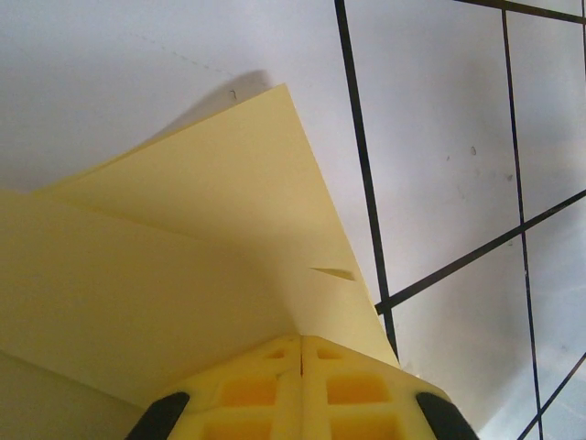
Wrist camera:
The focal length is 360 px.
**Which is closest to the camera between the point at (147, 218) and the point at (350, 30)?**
The nearer one is the point at (147, 218).

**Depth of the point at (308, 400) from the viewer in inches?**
The depth is 2.4 inches.

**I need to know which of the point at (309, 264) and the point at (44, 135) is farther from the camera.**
The point at (309, 264) is more distant.

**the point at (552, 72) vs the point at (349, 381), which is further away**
The point at (552, 72) sits farther back.

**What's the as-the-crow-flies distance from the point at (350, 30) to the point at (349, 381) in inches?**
Best guess: 3.7 inches.

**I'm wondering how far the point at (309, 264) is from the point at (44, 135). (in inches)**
Estimated: 2.5 inches.

